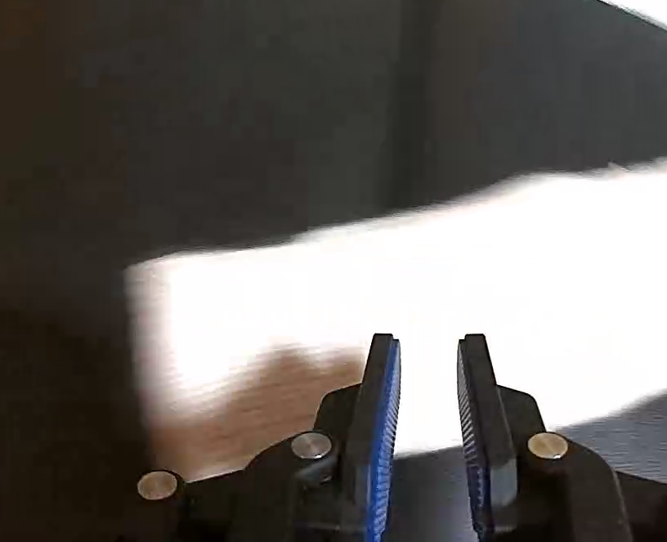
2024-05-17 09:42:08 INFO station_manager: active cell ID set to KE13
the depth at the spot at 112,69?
About 10.0in from the camera.
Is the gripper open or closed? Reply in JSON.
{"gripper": "open"}
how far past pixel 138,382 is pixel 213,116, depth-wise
It's 2.4in deeper.
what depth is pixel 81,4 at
11.0in or so.
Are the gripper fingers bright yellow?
No, they're black with some blue.
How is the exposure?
The bright area is badly overexposed while the surroundings are very dark.
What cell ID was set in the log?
KE13
